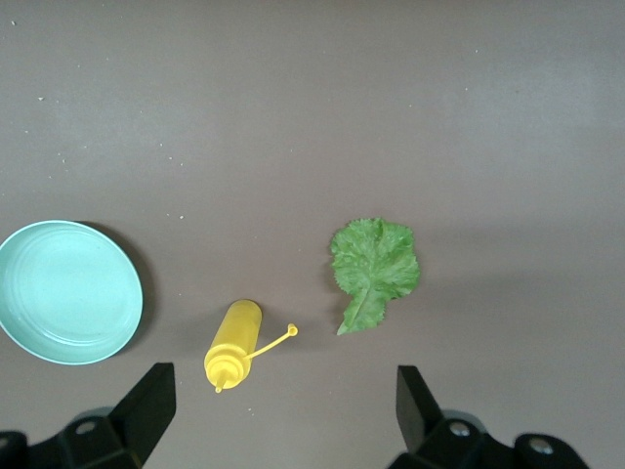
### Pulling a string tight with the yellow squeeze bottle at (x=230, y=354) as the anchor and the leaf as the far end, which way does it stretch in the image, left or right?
right

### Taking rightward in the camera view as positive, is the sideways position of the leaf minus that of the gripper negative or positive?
positive

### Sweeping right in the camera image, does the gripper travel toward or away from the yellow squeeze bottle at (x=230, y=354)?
away from

